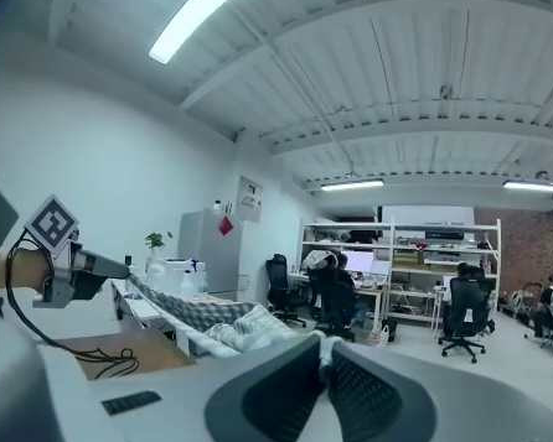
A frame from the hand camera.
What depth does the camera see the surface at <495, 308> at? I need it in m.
1.42
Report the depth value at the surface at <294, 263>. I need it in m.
3.74
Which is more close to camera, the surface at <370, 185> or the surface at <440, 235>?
surface at <370, 185>
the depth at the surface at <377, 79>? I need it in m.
1.45
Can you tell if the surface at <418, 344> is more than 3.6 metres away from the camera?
no
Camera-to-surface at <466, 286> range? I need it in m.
1.27
